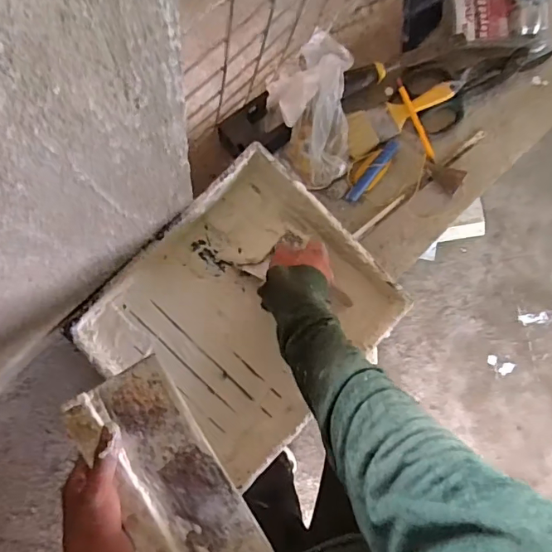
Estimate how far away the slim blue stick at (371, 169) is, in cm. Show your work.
Endpoints: (397, 140), (348, 201)
Actual span ~ 11.0 cm
Span in pixels = sqrt((397 - 348)**2 + (201 - 140)**2) = 78 px
Focal length ~ 490 px
Distance from the camera = focal length * actual span / span in pixels = 490 * 11.0 / 78 = 69.1 cm
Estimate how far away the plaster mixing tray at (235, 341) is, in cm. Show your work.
Endpoints: (299, 182), (105, 377)
Actual span ~ 35.3 cm
Span in pixels = sqrt((299 - 105)**2 + (377 - 182)**2) = 275 px
Distance from the camera = focal length * actual span / span in pixels = 490 * 35.3 / 275 = 62.9 cm
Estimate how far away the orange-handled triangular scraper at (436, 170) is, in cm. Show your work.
Endpoints: (397, 87), (458, 188)
Actual span ~ 16.8 cm
Span in pixels = sqrt((458 - 397)**2 + (188 - 87)**2) = 118 px
Distance from the camera = focal length * actual span / span in pixels = 490 * 16.8 / 118 = 69.8 cm
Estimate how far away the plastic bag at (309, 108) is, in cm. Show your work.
Endpoints: (316, 28), (308, 188)
Actual span ~ 20.7 cm
Span in pixels = sqrt((316 - 308)**2 + (188 - 28)**2) = 160 px
Distance from the camera = focal length * actual span / span in pixels = 490 * 20.7 / 160 = 63.4 cm
